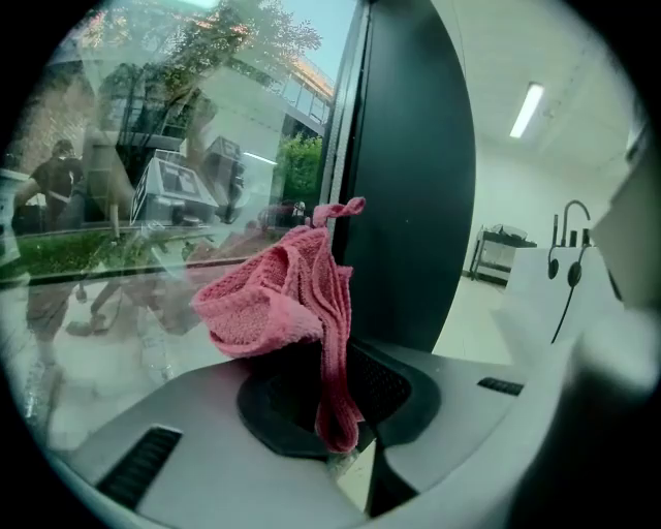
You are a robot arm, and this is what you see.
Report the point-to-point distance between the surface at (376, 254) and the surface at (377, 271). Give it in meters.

0.014

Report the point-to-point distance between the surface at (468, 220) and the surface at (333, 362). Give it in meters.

0.149

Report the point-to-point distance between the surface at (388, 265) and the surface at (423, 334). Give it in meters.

0.076

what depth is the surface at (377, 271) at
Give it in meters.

0.127

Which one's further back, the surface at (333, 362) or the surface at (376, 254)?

surface at (376, 254)

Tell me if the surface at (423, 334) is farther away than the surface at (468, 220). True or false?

True

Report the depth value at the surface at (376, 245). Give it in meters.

0.125

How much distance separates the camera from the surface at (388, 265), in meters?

0.124

